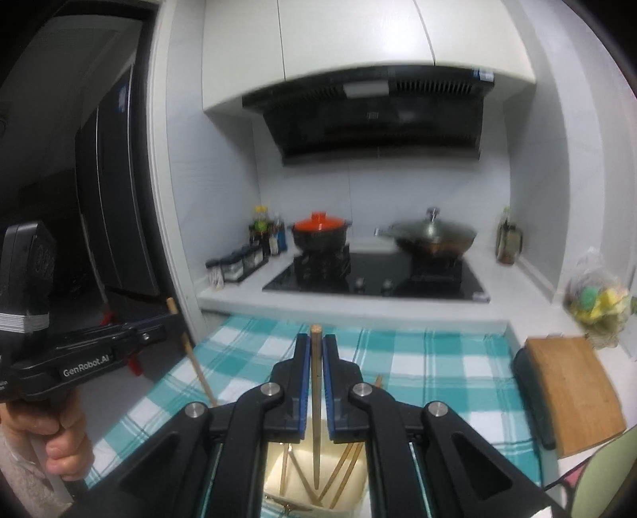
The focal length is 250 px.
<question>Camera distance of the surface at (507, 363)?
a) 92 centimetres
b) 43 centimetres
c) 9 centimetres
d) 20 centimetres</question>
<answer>b</answer>
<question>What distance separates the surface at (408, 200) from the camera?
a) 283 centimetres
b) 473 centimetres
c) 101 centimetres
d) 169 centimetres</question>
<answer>c</answer>
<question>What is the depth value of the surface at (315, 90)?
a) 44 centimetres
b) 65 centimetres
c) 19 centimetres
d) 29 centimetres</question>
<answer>b</answer>
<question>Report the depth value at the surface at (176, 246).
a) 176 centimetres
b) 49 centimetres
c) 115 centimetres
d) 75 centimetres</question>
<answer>d</answer>
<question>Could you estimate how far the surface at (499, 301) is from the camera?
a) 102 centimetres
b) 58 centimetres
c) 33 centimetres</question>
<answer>b</answer>
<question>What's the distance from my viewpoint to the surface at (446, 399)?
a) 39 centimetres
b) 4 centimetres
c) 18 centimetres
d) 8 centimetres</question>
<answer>a</answer>
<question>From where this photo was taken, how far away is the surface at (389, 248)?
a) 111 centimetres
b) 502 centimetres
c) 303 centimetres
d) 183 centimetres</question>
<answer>a</answer>
